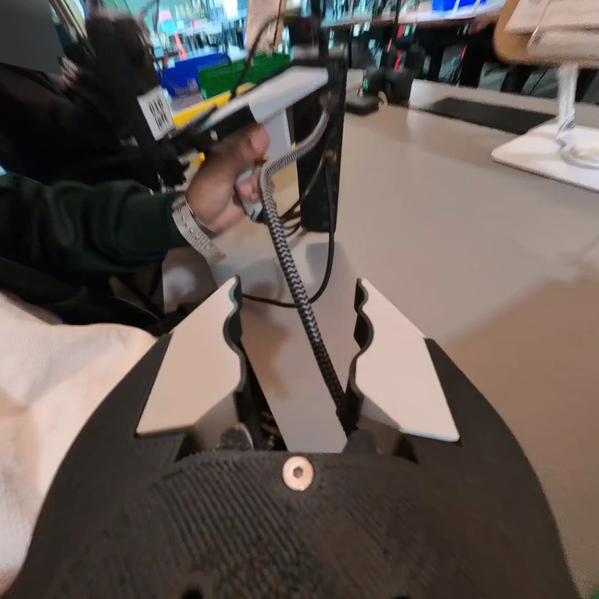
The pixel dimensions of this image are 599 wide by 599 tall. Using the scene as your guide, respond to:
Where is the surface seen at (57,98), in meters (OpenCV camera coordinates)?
(-0.709, -0.590, 0.737)

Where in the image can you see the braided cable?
(301, 311)

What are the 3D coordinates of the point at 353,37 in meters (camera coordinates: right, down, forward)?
(0.481, -2.311, 2.220)

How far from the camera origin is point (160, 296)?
1.25m

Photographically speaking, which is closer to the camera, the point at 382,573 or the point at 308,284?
the point at 382,573

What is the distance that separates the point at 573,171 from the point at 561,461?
40.1cm

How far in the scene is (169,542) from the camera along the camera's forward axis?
41 millimetres

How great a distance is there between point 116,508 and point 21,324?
0.23 meters

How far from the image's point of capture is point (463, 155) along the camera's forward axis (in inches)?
17.13

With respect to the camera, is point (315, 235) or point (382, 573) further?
point (315, 235)

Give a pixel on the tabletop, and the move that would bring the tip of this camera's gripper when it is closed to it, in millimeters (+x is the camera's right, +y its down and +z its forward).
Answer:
[454, 226], offset (200, -79, 173)

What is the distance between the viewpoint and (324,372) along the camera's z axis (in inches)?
4.96

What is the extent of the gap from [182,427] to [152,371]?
0.076ft

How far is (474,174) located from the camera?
1.294 ft

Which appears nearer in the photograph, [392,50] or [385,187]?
[385,187]

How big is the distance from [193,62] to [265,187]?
136.5cm

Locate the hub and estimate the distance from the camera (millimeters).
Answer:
[319, 155], 245 millimeters

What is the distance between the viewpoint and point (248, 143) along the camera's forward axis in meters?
0.23

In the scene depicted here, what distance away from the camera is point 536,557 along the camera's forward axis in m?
0.04

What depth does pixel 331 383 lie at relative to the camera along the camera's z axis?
12.8 centimetres
